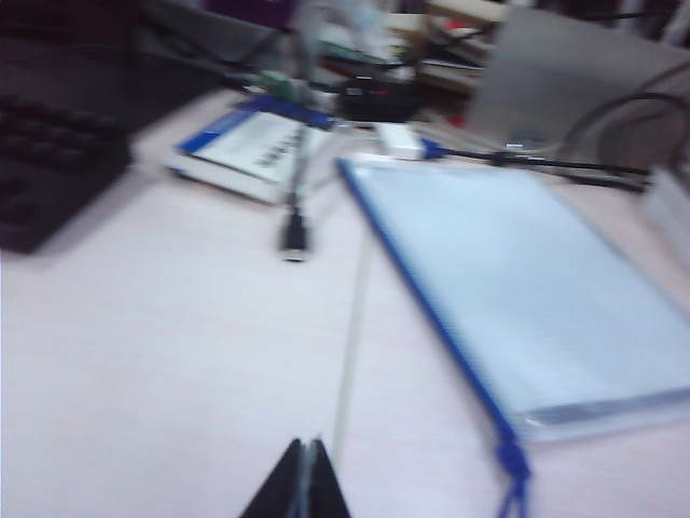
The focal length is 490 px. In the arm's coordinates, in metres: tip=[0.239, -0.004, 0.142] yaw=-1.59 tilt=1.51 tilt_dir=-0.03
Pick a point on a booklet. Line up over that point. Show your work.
Booklet: at (252, 151)
Where the gripper would land: below the picture
Error right in the picture ~ -0.069 m
Error up in the picture ~ 0.352 m
Picture right, in the arm's axes = (cos(yaw), sin(yaw)) = (cos(-1.59), sin(-1.59)) = (-0.019, -1.000)
Picture up, in the arm's axes = (-sin(yaw), cos(yaw)) = (1.000, -0.019)
Move = error right * picture right + error up * picture up = -0.069 * (-0.019, -1.000) + 0.352 * (1.000, -0.019) = (0.353, 0.062) m
Goal = tip + move = (0.239, -0.004) + (0.353, 0.062) = (0.592, 0.058) m
Length of the move = sqrt(0.353**2 + 0.062**2) = 0.358 m
Lined up before moving (within 0.02 m)? 0.358 >= 0.02, so no
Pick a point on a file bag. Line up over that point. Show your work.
File bag: at (528, 291)
Where the gripper would land: below the picture
Error right in the picture ~ 0.169 m
Error up in the picture ~ 0.253 m
Picture right, in the arm's axes = (cos(yaw), sin(yaw)) = (cos(-1.59), sin(-1.59)) = (-0.019, -1.000)
Picture up, in the arm's axes = (-sin(yaw), cos(yaw)) = (1.000, -0.019)
Move = error right * picture right + error up * picture up = 0.169 * (-0.019, -1.000) + 0.253 * (1.000, -0.019) = (0.250, -0.174) m
Goal = tip + move = (0.239, -0.004) + (0.250, -0.174) = (0.489, -0.178) m
Length of the move = sqrt(0.250**2 + (-0.174)**2) = 0.305 m
Lined up before moving (within 0.02 m)? 0.305 >= 0.02, so no
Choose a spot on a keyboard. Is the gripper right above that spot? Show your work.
Keyboard: at (49, 162)
Where the gripper would land: below the picture
Error right in the picture ~ -0.185 m
Error up in the picture ~ 0.248 m
Picture right, in the arm's axes = (cos(yaw), sin(yaw)) = (cos(-1.59), sin(-1.59)) = (-0.019, -1.000)
Picture up, in the arm's axes = (-sin(yaw), cos(yaw)) = (1.000, -0.019)
Move = error right * picture right + error up * picture up = -0.185 * (-0.019, -1.000) + 0.248 * (1.000, -0.019) = (0.252, 0.180) m
Goal = tip + move = (0.239, -0.004) + (0.252, 0.180) = (0.491, 0.176) m
Length of the move = sqrt(0.252**2 + 0.180**2) = 0.310 m
Lined up (within 0.02 m)? 0.310 >= 0.02, so no
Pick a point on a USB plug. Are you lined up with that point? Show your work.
USB plug: at (292, 240)
Where the gripper would land: below the picture
Error right in the picture ~ -0.020 m
Error up in the picture ~ 0.247 m
Picture right, in the arm's axes = (cos(yaw), sin(yaw)) = (cos(-1.59), sin(-1.59)) = (-0.019, -1.000)
Picture up, in the arm's axes = (-sin(yaw), cos(yaw)) = (1.000, -0.019)
Move = error right * picture right + error up * picture up = -0.020 * (-0.019, -1.000) + 0.247 * (1.000, -0.019) = (0.247, 0.015) m
Goal = tip + move = (0.239, -0.004) + (0.247, 0.015) = (0.486, 0.011) m
Length of the move = sqrt(0.247**2 + 0.015**2) = 0.247 m
Lined up (within 0.02 m)? 0.247 >= 0.02, so no
